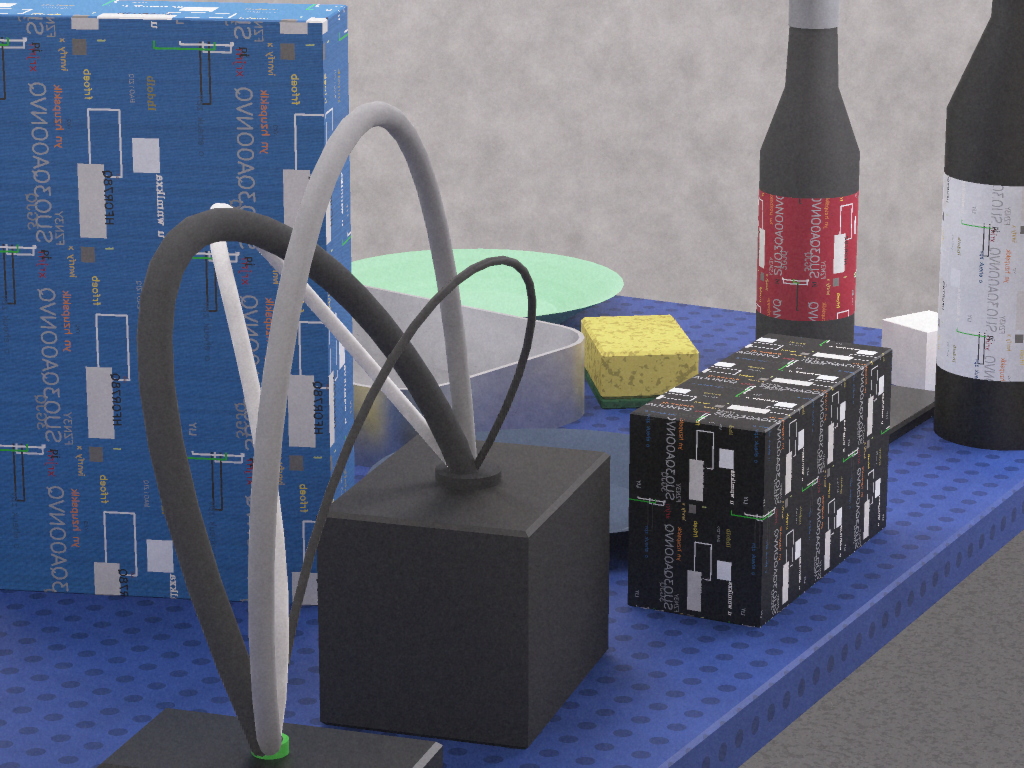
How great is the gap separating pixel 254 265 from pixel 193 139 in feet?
0.21

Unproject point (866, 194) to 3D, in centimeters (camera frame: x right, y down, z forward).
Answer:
(58.3, -31.1, 463.2)

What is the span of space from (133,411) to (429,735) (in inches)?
9.54

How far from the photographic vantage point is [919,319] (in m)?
1.70

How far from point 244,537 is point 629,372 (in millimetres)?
387

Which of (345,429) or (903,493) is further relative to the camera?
(903,493)

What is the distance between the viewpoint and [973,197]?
154.5 centimetres

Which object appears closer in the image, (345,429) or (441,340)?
(345,429)

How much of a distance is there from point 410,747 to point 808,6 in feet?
2.52

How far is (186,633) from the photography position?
4.240 ft

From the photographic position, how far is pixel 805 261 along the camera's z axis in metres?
1.69

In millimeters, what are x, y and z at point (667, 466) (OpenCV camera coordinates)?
(72, 38, 1300)

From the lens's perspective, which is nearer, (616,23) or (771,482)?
(771,482)

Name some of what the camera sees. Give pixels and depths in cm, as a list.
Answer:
- bottle [809,191]: 167.4 cm
- sponge [636,358]: 164.7 cm

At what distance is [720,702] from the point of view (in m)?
1.21

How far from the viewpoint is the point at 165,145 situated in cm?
127.8

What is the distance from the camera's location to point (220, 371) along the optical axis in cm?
130.3

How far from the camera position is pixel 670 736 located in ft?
3.85
